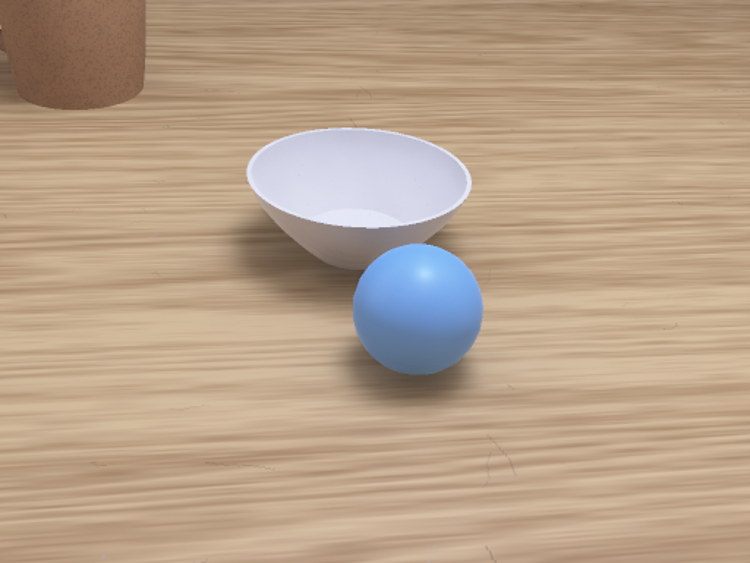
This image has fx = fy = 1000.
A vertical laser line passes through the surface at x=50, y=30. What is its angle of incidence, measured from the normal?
87 degrees
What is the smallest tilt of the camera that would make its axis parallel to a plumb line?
58 degrees
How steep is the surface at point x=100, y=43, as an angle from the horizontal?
86 degrees
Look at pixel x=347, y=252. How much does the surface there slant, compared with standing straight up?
40 degrees
